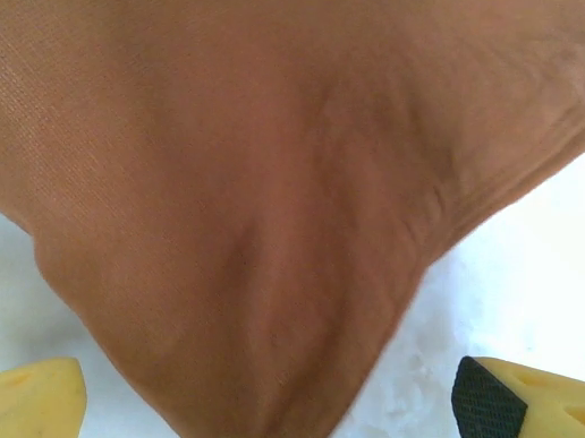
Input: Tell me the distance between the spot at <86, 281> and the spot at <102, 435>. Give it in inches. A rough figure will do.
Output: ~2 inches.
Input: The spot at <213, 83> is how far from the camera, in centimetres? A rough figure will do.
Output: ~11 centimetres.
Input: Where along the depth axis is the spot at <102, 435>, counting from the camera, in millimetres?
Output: ~123 millimetres.
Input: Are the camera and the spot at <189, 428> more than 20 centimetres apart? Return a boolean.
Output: False
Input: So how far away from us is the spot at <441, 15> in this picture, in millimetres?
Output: ~147 millimetres.
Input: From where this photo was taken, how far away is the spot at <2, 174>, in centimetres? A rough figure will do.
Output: ~9 centimetres.
